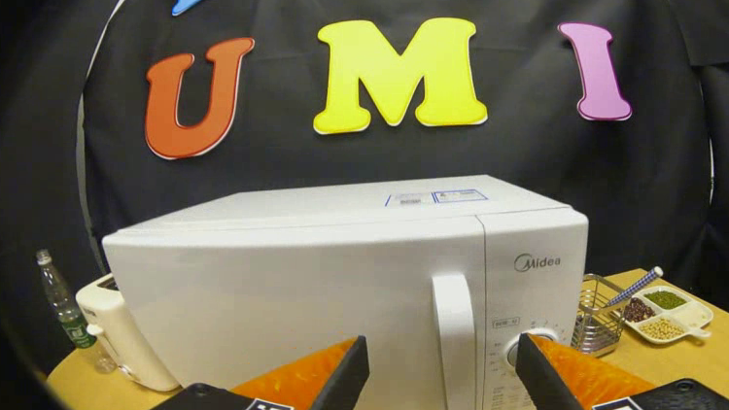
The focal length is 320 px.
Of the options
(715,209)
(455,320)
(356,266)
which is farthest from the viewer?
(715,209)

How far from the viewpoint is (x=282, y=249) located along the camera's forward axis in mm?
182

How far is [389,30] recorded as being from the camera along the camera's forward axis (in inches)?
21.84

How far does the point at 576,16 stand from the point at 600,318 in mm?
748

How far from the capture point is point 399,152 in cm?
57.7

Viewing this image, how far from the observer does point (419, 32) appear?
547 mm

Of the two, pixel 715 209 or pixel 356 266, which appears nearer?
pixel 356 266

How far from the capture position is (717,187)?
0.404m

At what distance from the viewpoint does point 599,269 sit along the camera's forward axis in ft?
1.779

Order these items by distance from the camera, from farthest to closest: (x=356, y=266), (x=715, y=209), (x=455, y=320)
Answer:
1. (x=715, y=209)
2. (x=356, y=266)
3. (x=455, y=320)

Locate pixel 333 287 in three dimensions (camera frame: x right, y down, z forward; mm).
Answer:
(-20, 56, 183)

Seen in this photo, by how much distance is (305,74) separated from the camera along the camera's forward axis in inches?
22.62

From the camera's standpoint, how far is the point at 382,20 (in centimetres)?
55.4

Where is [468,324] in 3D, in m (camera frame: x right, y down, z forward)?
(0.054, 0.075, 0.152)

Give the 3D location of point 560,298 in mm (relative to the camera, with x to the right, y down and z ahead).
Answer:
(122, 71, 163)

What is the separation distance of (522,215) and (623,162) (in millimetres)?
584

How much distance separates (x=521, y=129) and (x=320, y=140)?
0.395 meters

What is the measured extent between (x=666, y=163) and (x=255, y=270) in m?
0.844

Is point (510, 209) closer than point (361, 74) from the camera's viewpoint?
Yes

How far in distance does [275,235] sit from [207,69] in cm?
61.4

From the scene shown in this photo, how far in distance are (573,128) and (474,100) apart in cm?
22.5

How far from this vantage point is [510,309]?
0.552 ft
